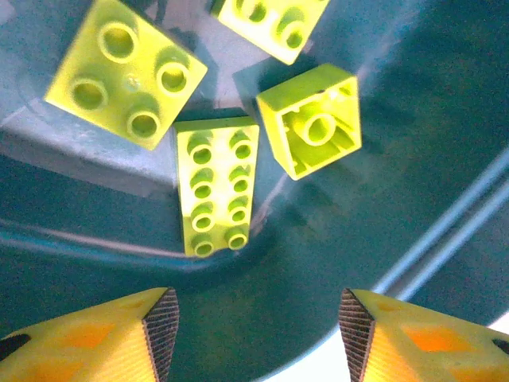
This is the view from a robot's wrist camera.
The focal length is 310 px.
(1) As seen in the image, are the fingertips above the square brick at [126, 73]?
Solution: no
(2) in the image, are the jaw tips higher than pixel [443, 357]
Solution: yes
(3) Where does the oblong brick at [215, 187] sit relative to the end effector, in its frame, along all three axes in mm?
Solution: 18 millimetres left, 16 millimetres up, 46 millimetres forward
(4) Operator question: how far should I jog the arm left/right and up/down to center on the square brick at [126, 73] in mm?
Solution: 36 millimetres left, 63 millimetres up
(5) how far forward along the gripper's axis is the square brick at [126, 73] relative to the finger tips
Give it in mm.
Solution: approximately 20 millimetres
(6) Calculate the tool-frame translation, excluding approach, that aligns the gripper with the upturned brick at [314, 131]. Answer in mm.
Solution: 21 millimetres right, 38 millimetres up
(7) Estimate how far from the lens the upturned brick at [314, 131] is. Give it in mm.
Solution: approximately 121 millimetres
